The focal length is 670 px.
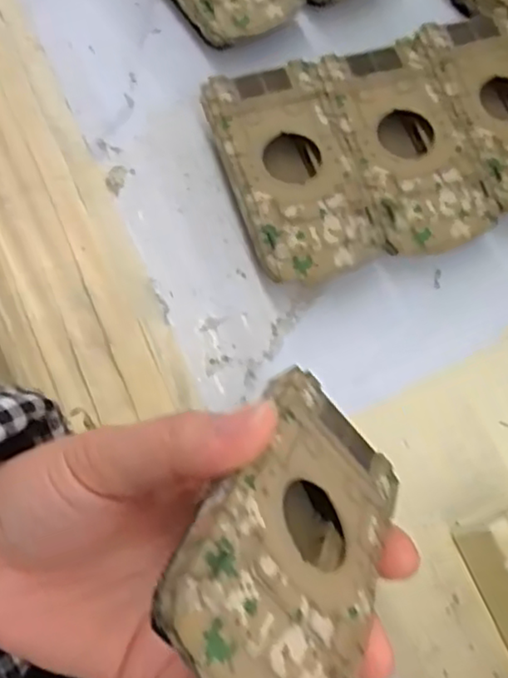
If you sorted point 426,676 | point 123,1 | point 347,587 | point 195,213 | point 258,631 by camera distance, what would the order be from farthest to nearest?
point 123,1
point 195,213
point 426,676
point 347,587
point 258,631

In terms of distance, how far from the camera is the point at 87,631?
0.651 ft

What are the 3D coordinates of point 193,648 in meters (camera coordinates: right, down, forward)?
(-0.012, 0.060, 0.129)

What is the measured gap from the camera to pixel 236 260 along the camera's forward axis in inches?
11.12

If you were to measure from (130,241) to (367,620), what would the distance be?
0.179 m

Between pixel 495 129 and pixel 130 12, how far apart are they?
0.582 ft

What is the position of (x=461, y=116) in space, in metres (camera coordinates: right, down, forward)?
(0.088, -0.094, 0.291)

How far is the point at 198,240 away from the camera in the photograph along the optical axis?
0.286 m

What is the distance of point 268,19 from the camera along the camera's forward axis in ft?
1.009

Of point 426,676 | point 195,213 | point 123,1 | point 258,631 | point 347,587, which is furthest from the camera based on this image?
point 123,1

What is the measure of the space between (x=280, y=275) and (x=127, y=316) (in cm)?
6.3

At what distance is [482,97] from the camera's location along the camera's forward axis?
0.975ft

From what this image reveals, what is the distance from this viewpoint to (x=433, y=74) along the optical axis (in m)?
0.296

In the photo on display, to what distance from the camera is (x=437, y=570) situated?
0.246m

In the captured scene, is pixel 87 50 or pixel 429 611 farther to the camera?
pixel 87 50

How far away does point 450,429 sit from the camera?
26.2 cm

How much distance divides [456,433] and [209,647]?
0.159 m

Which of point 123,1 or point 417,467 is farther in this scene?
point 123,1

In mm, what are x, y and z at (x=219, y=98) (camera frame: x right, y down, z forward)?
(-15, -100, 280)

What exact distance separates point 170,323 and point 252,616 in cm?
14.9

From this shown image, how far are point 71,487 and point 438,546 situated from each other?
141 millimetres

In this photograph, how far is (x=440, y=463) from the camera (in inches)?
10.11

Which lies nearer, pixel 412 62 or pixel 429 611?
pixel 429 611
